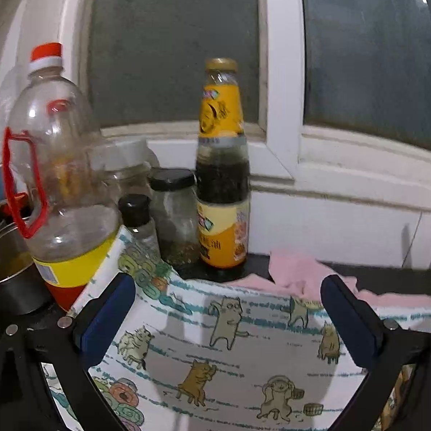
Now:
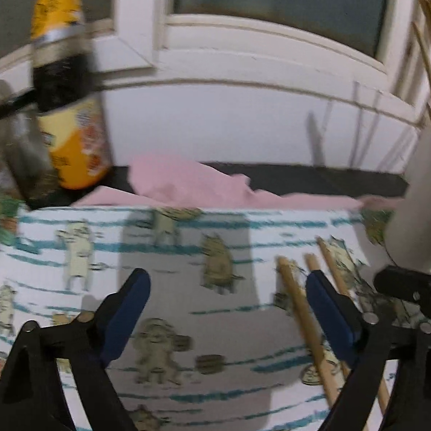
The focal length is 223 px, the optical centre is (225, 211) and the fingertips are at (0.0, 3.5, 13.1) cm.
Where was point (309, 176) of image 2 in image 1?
[399, 277]
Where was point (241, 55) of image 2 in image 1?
[360, 176]
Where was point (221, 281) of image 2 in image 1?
[330, 355]
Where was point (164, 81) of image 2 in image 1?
[301, 192]
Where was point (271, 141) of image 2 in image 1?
[374, 248]
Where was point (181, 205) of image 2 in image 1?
[311, 298]
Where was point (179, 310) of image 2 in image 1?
[299, 371]
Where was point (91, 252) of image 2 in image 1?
[239, 322]
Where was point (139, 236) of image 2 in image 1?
[279, 317]
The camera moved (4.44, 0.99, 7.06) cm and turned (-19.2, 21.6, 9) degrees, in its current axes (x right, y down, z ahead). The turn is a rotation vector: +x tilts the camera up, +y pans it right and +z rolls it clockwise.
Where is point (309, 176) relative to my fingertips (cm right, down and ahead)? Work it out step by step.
Match in image 1: (399, 277)
Lens distortion: too large to triangulate
Depth ≈ 26.4 cm
Right of the camera ≈ 10.6 cm
Down from the camera ≈ -4.3 cm
Offset = (right, down, depth) − fingertips = (10.6, -4.3, 26.4) − (0.0, 3.5, 13.1) = (10.6, -7.8, 13.3) cm
Would closing now pinch that exact spot? no
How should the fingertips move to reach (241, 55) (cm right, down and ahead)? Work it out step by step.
Match in image 1: (360, 176)
Lens distortion: too large to triangulate
Depth ≈ 19.3 cm
Right of the camera ≈ 1.8 cm
Down from the camera ≈ -16.4 cm
Offset = (right, down, depth) − fingertips = (1.8, -16.4, 19.3) − (0.0, 3.5, 13.1) = (1.8, -19.9, 6.2) cm
Would closing now pinch that exact spot? no
